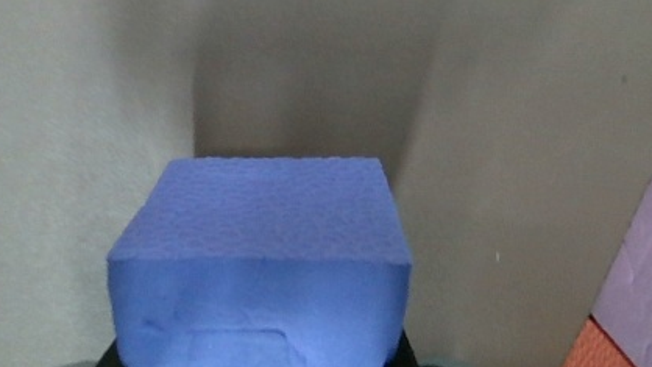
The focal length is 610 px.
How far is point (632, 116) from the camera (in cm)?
20.2
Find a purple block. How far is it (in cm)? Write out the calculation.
Position in the image: (259, 270)
Edge pixels: (114, 315), (403, 315)
Size in the image = 403 − 114 = 289 px
True size ≈ 5.5 cm
Distance from the camera = focal length × true size ÷ size in the image = 610 × 5.5 ÷ 289 = 11.6 cm
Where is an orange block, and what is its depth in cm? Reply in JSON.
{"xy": [595, 364], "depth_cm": 22.3}
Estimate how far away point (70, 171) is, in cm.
18.5
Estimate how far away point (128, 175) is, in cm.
18.8
